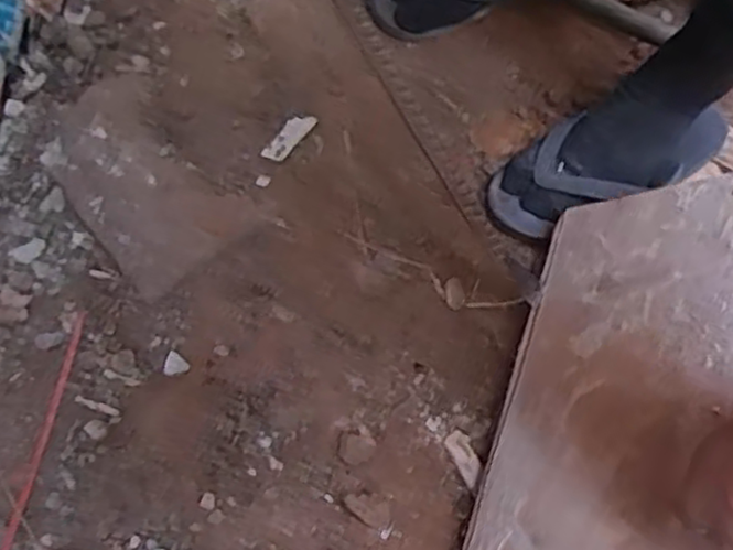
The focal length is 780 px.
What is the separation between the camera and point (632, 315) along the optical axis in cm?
57.3

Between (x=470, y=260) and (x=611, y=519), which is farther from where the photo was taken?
(x=470, y=260)

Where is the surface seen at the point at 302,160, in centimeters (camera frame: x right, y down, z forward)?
(-5.9, -10.7, 73.0)

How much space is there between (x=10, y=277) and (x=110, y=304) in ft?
0.300

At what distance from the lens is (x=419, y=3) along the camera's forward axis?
0.810m

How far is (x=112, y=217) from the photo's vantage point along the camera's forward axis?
0.682m

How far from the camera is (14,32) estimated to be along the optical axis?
0.730 meters

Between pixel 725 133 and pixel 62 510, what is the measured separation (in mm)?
720

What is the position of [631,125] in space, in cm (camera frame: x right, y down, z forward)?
(25.2, -14.3, 73.7)

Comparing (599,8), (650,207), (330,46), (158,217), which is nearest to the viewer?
(650,207)

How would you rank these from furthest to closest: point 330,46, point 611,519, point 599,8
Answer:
point 599,8 > point 330,46 > point 611,519

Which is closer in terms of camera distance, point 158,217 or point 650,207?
point 650,207

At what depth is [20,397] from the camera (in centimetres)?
65.9

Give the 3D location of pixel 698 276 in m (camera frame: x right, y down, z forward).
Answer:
(0.233, 0.001, 0.539)

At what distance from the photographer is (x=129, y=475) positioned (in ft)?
2.081

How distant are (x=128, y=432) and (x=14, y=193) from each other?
0.796 ft

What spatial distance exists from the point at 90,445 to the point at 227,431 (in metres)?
0.113

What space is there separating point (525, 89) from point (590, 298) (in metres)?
0.295

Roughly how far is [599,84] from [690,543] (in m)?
0.534

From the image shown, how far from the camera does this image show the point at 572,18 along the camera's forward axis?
0.868m

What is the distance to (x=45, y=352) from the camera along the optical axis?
2.211ft

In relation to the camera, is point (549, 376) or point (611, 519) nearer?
point (611, 519)

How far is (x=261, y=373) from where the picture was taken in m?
0.663
